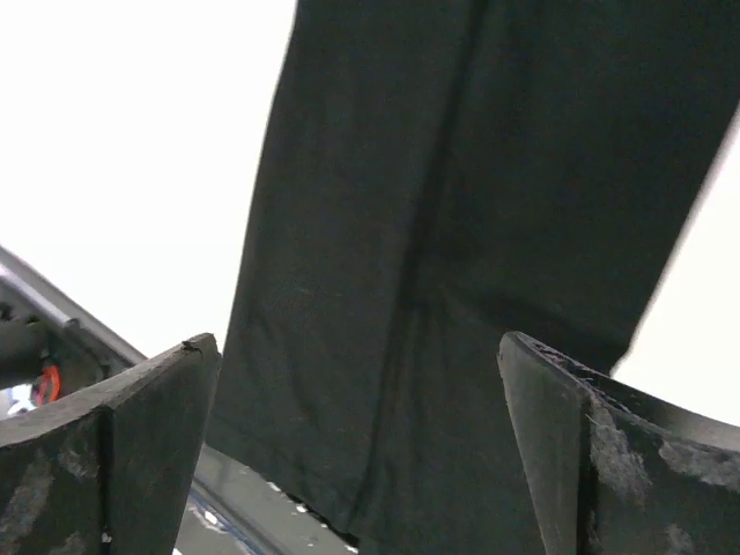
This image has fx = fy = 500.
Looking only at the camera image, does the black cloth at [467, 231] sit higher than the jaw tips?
yes

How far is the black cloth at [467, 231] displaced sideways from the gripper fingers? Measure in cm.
right by 6.0 cm

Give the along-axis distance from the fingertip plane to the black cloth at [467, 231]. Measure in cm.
11.8 cm

